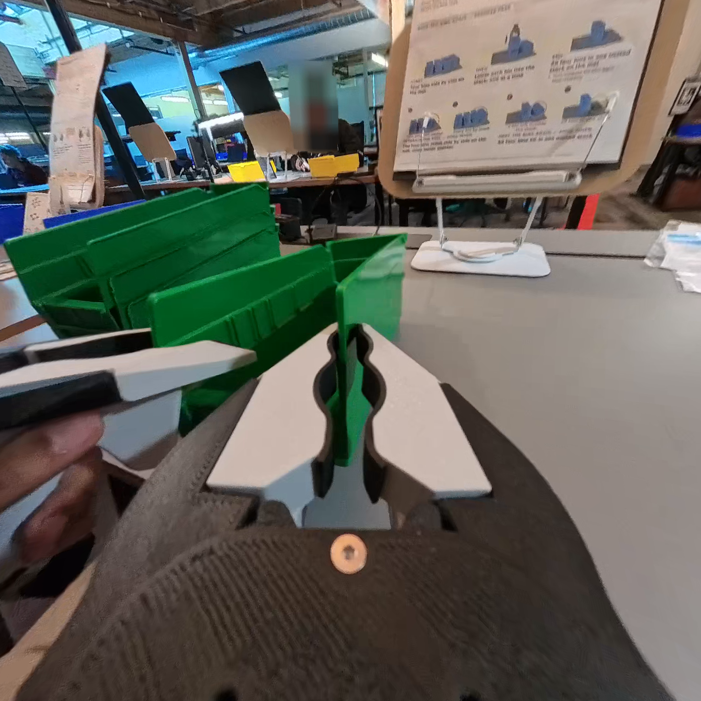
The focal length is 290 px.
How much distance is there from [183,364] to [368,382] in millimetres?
89

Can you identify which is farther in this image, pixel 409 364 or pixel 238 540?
pixel 409 364

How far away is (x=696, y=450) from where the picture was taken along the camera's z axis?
0.699ft

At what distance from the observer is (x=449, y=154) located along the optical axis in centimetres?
42.3

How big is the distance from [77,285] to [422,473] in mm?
378

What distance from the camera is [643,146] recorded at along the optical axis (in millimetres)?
352

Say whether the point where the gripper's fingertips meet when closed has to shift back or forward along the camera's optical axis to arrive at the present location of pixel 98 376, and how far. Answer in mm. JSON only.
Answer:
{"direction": "back", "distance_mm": 38}

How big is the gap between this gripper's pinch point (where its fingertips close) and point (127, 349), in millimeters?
126

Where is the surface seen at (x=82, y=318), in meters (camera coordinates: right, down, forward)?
(-0.237, -0.028, 0.261)

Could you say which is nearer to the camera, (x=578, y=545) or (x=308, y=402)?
(x=578, y=545)

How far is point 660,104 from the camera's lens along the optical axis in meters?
0.341

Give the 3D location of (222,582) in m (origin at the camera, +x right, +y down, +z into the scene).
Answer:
(-0.020, 0.037, 0.046)

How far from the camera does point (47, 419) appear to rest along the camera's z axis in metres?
0.108

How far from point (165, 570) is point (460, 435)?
0.067m

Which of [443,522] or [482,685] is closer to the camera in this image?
[482,685]

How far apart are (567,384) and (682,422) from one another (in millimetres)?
78

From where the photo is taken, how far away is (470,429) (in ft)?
0.255

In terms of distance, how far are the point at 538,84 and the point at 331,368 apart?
501 mm

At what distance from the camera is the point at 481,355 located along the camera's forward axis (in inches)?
12.62

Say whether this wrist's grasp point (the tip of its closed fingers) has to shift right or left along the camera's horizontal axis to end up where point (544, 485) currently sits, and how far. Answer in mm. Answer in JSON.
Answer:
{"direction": "right", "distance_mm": 43}

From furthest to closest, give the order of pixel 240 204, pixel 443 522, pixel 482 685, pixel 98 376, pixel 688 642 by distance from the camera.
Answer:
pixel 240 204, pixel 688 642, pixel 98 376, pixel 443 522, pixel 482 685

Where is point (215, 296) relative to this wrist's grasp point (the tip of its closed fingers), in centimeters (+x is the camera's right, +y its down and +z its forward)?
(-8.3, -1.9, 2.9)

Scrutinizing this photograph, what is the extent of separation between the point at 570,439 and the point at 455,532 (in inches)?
9.06

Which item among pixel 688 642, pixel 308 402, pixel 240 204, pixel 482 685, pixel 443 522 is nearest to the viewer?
pixel 482 685

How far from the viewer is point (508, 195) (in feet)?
1.357

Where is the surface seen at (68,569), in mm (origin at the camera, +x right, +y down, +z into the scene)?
(-149, 116, 156)

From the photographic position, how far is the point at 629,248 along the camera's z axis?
0.527 meters
